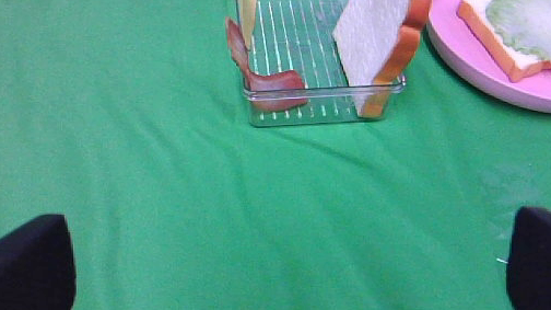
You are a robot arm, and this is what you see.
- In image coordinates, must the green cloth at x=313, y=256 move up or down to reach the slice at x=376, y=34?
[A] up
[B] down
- A
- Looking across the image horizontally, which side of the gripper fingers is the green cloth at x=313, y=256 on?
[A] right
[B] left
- A
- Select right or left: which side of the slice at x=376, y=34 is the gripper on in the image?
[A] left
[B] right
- A
